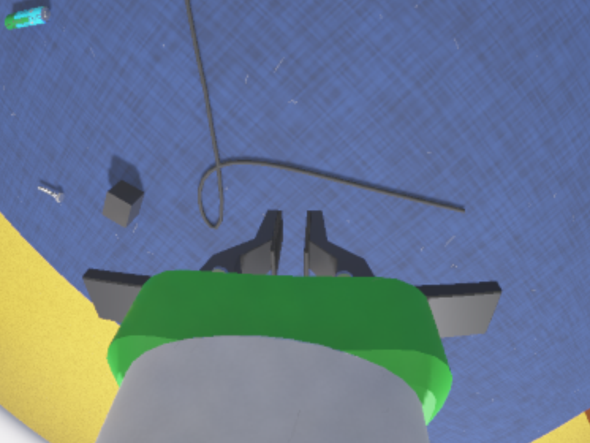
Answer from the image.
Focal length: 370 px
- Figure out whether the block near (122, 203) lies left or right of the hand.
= left
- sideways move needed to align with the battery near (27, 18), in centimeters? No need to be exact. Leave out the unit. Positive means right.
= -23
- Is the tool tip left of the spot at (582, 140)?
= yes
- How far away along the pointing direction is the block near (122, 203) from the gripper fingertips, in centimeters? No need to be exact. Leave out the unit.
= 10
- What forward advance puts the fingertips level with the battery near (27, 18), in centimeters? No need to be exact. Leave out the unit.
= 12
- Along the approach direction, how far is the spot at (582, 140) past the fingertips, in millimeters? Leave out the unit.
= 114
